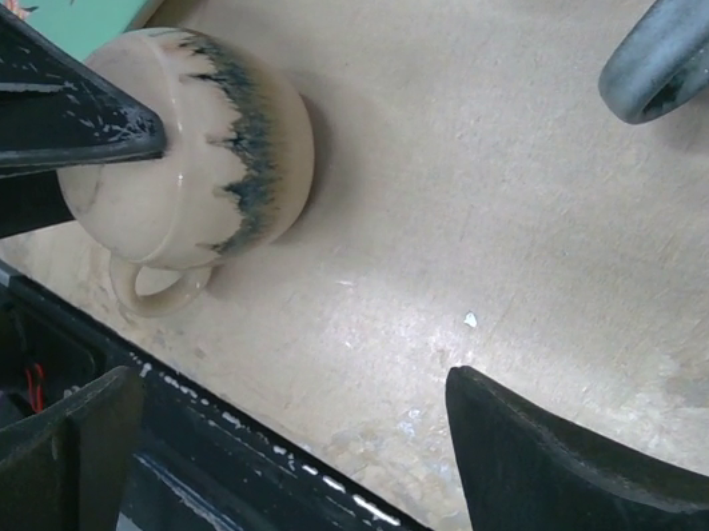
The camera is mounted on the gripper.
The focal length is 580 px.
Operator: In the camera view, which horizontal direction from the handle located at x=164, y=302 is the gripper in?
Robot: right
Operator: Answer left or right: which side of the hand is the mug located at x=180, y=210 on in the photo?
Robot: left
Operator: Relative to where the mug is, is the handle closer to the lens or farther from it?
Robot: farther
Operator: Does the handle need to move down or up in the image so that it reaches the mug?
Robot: up
